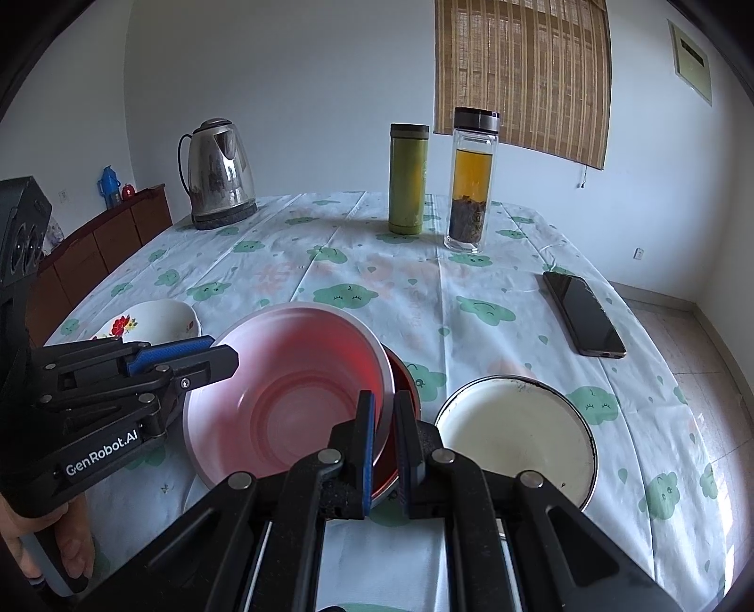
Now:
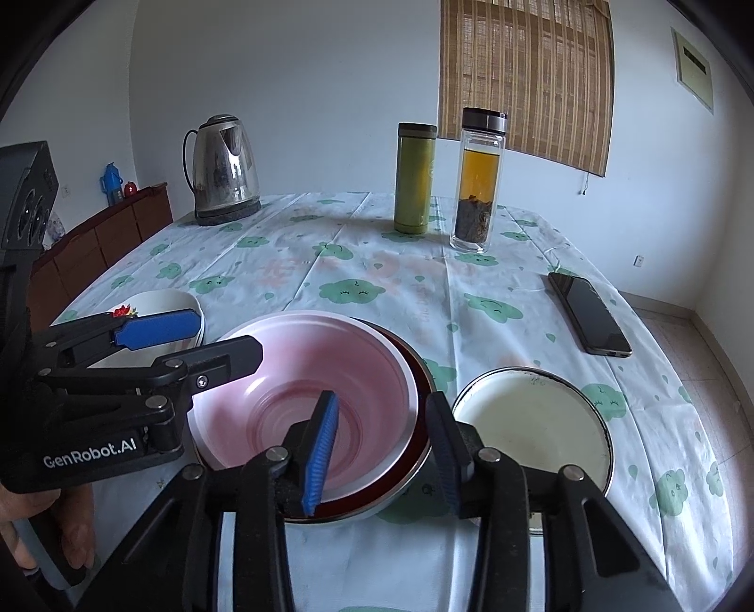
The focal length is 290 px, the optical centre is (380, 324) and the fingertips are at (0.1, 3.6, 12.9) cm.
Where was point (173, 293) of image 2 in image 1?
[171, 303]
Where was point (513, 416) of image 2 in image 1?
[500, 423]
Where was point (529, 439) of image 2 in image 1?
[515, 447]
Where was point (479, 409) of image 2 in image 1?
[466, 416]
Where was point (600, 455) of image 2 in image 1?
[584, 463]
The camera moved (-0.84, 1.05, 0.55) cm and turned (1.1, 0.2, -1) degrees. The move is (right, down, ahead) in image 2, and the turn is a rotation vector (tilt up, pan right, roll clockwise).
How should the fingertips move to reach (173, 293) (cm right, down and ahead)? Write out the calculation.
Match in image 1: (171, 303)
Lens distortion: too large to triangulate
Depth by eye ≈ 23.9 cm
Right of the camera ≈ -21.1 cm
Down from the camera ≈ -3.1 cm
From the fingertips = (right, down, depth) - fingertips = (-21.1, -3.1, 23.9) - (0.1, 3.6, 12.9) = (-21.2, -6.7, 11.0) cm
Between the fingers? no
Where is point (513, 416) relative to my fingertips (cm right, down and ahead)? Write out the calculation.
Match in image 1: (500, 423)
Lens distortion: too large to triangulate
Depth by eye ≈ 17.0 cm
Right of the camera ≈ 8.8 cm
Down from the camera ≈ 6.1 cm
From the fingertips = (right, down, depth) - fingertips = (8.8, 6.1, 17.0) - (0.1, 3.6, 12.9) = (8.7, 2.5, 4.1) cm
Between the fingers? no
